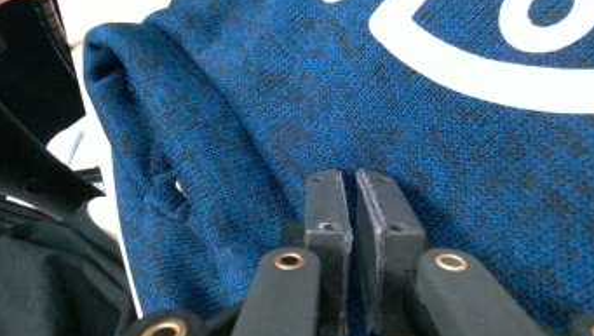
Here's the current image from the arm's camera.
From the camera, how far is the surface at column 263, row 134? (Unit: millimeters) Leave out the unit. 111
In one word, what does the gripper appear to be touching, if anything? Fabric
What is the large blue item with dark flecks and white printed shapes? A piece of knit fabric
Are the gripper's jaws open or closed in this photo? The gripper is almost fully closed, with just a narrow gap between its jaws.
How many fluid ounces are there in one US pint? 16 fluid ounces
